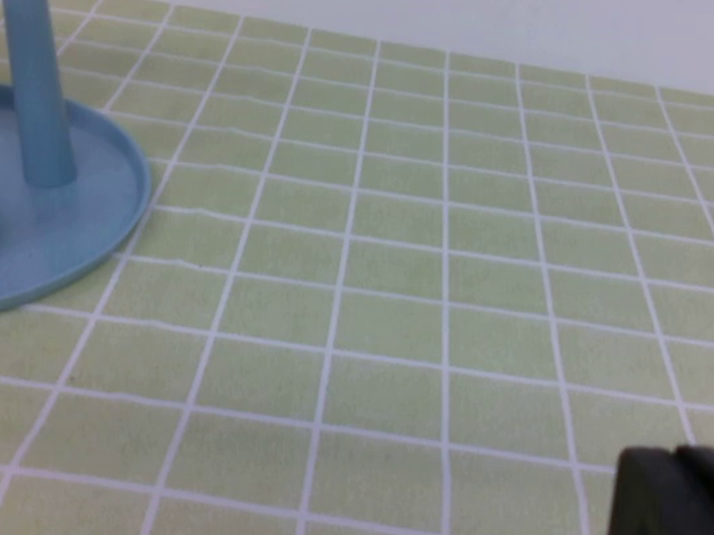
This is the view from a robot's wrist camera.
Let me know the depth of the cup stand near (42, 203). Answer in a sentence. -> From where the picture was taken, the cup stand near (42, 203) is about 15 in away.
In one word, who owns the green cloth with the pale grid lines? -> Unknown
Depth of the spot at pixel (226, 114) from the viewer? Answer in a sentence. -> The spot at pixel (226, 114) lies at roughly 19 in from the camera.
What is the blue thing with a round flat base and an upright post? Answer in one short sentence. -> It looks like a stand or holder of some kind, with a post rising from its round base.
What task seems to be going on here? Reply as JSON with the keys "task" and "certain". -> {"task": "unclear, possibly handling something on or near the blue stand on the table", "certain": false}
